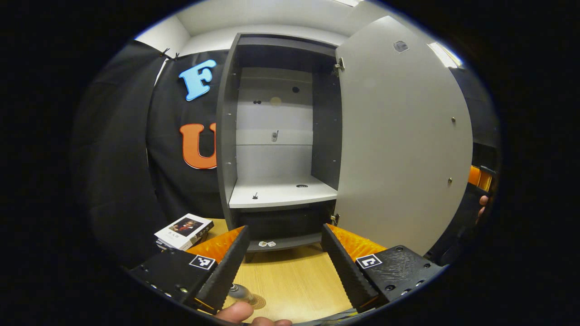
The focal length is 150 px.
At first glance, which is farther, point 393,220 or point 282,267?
point 282,267

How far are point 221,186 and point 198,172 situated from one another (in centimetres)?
51.8

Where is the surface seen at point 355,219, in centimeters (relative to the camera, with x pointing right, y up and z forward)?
(19.1, -17.5, 34.5)

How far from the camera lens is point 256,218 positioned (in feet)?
1.99

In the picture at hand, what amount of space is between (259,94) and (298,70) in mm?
263

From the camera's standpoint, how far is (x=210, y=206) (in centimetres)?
76.0

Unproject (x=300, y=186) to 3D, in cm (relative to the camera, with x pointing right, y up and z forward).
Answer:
(5.1, -9.3, 53.3)

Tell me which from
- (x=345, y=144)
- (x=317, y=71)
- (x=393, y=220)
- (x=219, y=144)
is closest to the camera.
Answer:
(x=393, y=220)

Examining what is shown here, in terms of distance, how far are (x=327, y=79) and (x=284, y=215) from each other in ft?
2.33

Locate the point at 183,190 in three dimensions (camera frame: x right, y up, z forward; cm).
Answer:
(-62.9, -18.2, 70.5)

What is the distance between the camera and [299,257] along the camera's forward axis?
49.3 centimetres

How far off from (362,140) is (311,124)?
0.37m

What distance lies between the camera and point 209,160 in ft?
2.39

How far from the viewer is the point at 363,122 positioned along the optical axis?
1.042ft

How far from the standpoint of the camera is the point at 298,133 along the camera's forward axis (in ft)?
2.13

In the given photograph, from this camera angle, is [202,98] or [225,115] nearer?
[225,115]

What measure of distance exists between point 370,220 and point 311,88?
689 millimetres

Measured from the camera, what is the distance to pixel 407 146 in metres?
0.20

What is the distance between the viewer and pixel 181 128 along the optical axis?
0.66 metres

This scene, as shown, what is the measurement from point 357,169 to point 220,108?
382 millimetres

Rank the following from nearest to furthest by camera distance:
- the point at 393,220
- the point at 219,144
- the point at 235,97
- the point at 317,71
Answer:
the point at 393,220 < the point at 219,144 < the point at 235,97 < the point at 317,71

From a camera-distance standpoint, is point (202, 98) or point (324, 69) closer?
point (324, 69)

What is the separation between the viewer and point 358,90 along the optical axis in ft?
1.02
